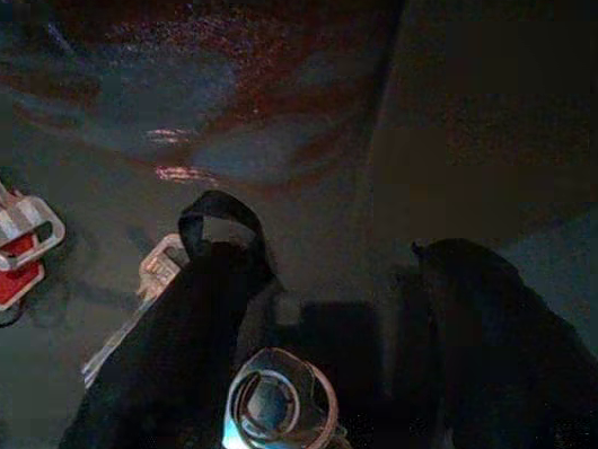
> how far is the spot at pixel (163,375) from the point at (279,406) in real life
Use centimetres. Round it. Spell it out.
Four centimetres.
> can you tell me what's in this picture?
it's a dim view of two black gripper fingers over a dark surface, with a shiny ringed object at the bottom, a long pale item partly behind the left finger, and a white and red thing at the left edge.
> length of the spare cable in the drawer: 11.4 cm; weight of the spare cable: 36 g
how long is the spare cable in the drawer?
11.4 cm
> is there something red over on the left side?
yes, there is
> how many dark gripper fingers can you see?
there are two dark gripper fingers.
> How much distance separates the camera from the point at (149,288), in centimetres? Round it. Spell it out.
Twelve centimetres.
